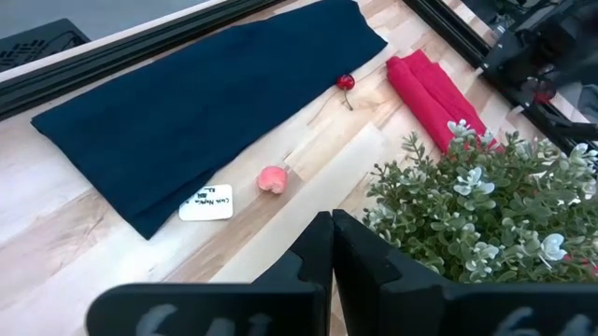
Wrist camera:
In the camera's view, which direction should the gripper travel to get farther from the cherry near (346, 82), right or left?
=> Left.
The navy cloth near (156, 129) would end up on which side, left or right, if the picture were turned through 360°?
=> Left.
